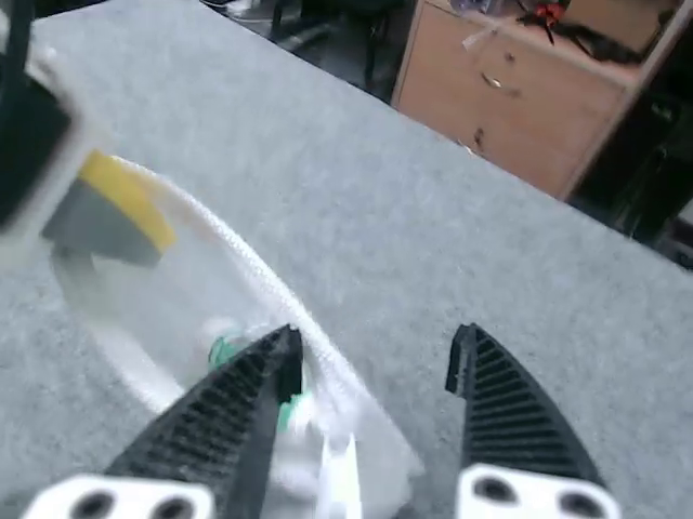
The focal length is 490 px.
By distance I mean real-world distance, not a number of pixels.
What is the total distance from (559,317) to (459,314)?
0.085 m

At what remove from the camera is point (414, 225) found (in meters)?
0.445

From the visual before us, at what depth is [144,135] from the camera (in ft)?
1.571

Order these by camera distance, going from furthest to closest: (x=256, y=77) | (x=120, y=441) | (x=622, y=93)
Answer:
(x=622, y=93)
(x=256, y=77)
(x=120, y=441)

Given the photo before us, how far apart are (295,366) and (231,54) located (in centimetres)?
55.2

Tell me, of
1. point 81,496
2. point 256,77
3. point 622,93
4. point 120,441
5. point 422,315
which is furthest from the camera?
point 622,93

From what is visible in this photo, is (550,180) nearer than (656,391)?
No

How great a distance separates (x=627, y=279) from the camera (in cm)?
43.7

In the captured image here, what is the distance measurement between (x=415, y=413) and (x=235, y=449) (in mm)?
265

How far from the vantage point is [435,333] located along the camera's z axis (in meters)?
0.377

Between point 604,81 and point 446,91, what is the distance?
1.281 feet

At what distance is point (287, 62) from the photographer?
1.926 ft

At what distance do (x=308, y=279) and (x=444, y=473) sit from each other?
174 mm

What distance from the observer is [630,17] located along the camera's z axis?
44.76 inches

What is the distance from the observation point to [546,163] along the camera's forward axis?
4.424 ft

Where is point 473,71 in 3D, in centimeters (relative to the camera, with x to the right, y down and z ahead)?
(30.9, -49.0, 127.1)

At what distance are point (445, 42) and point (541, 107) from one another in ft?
0.973

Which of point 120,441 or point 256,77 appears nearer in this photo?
point 120,441

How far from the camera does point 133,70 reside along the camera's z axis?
21.33 inches

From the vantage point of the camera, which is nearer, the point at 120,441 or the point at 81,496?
the point at 81,496

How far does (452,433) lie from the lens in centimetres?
32.8

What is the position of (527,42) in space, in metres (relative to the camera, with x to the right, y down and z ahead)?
(0.410, -0.517, 1.162)

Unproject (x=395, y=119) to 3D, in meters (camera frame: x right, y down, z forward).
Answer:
(0.045, -0.156, 0.541)
